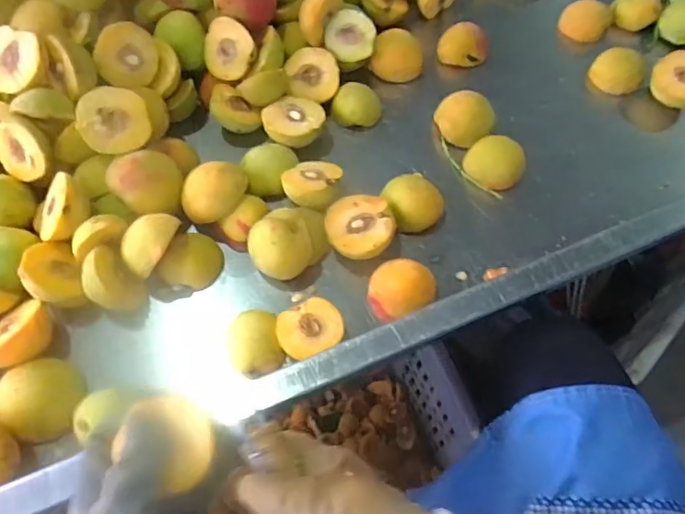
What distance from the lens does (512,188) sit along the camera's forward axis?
53.5cm

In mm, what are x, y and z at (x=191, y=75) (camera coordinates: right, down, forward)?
(-173, -206, 591)

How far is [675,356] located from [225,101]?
0.897 metres

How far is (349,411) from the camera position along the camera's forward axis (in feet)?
2.529

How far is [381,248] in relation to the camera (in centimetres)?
47.3

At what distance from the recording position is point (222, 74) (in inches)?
23.09

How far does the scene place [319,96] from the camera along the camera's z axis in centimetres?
58.7

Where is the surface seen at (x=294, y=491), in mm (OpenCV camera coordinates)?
(-27, 130, 287)

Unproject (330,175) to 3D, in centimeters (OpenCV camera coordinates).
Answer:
(-1.2, -8.1, 51.6)

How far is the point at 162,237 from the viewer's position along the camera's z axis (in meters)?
0.454

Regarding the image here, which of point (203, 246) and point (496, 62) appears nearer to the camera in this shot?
point (203, 246)

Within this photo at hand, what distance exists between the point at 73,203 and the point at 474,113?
1.337 ft

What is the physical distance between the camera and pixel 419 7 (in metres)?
0.673

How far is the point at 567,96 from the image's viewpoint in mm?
620

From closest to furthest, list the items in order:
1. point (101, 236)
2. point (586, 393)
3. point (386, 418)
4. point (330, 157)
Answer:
point (586, 393) → point (101, 236) → point (330, 157) → point (386, 418)

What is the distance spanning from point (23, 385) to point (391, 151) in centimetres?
41.7

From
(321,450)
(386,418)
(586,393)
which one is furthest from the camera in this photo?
(386,418)

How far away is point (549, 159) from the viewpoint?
552 millimetres

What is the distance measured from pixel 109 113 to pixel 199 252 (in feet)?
0.516

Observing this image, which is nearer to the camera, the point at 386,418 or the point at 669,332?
the point at 669,332

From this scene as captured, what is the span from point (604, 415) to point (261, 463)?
254mm

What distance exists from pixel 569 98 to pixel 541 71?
5.3 centimetres

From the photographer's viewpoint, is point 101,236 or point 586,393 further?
point 101,236
